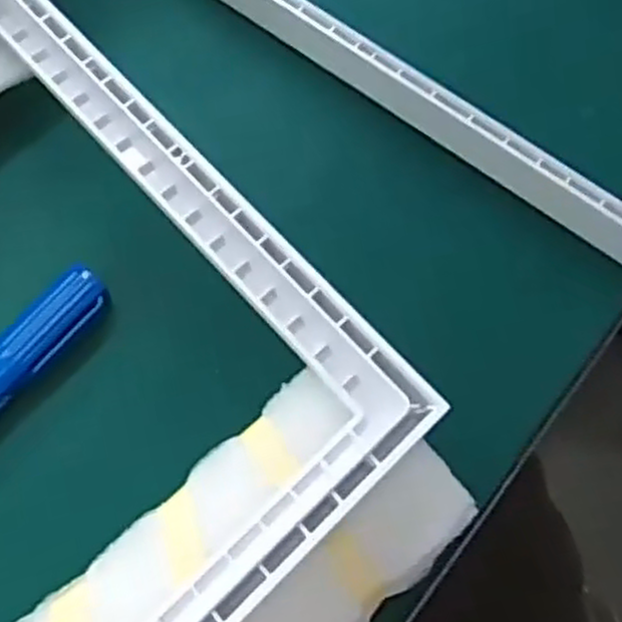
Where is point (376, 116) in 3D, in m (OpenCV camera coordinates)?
(0.033, -0.101, 0.397)

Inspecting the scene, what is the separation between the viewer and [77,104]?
12.66 inches

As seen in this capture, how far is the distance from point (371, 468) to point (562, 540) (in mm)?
333

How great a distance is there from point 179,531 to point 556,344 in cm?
21.6

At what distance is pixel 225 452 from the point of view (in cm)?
29.4

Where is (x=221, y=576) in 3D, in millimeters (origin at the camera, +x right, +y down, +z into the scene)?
(-31, 87, 273)

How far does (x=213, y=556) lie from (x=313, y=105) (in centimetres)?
23.2

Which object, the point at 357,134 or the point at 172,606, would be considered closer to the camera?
the point at 172,606

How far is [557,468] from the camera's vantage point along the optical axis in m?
1.12

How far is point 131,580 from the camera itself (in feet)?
0.90

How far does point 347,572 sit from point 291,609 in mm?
24

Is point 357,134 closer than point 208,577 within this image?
No

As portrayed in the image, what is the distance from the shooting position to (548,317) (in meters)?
0.40

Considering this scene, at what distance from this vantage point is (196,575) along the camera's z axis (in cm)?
27.5

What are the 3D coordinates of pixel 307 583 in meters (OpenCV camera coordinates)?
(-0.003, 0.091, 0.283)

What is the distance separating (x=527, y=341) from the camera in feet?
1.33

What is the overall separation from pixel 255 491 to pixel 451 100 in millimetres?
200

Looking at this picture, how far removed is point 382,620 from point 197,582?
0.264ft

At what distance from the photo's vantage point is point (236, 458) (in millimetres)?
293

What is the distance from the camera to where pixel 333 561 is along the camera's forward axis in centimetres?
28.8
